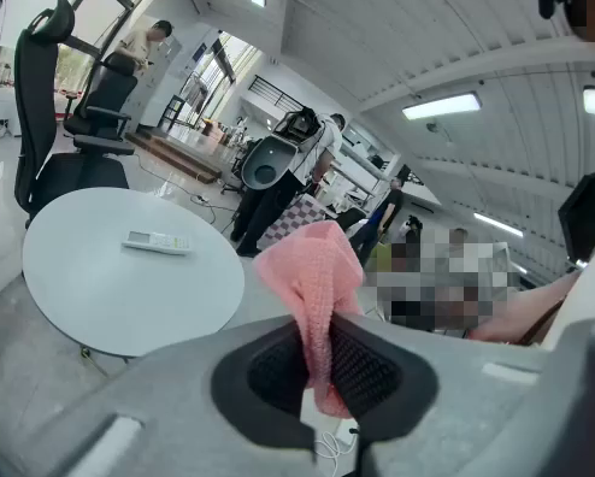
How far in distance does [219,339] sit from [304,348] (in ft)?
0.165

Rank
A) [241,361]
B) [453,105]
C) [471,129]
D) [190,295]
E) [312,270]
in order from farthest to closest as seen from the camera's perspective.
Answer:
[471,129] > [453,105] > [190,295] > [312,270] > [241,361]

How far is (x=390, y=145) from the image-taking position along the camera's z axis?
3261mm

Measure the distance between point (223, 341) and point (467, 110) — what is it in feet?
7.895

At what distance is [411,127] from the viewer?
2.516 meters

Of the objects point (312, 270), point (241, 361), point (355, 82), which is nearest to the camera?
point (241, 361)

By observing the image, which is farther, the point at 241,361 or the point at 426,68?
the point at 426,68

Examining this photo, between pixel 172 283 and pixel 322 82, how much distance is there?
13.582ft

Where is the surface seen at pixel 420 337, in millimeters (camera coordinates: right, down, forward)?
(50, 43, 61)

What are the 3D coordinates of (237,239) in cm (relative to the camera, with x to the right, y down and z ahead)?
(-66.2, 1.1, 199.9)

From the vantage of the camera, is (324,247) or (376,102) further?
(376,102)

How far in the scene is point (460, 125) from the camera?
166.3 cm

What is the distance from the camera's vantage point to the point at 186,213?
1.778ft

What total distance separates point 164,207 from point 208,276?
284 millimetres

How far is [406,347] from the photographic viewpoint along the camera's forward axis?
0.194ft

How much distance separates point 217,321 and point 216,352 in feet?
0.958

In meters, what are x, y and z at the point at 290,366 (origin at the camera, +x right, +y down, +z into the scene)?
(-0.005, 0.071, 0.091)

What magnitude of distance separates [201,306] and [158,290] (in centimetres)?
8.3

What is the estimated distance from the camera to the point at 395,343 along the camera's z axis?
0.208 feet

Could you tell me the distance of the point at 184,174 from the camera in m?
2.566

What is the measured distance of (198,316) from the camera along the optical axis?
296 millimetres

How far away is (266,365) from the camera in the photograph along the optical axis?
74 millimetres

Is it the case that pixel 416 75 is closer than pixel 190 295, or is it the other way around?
pixel 190 295
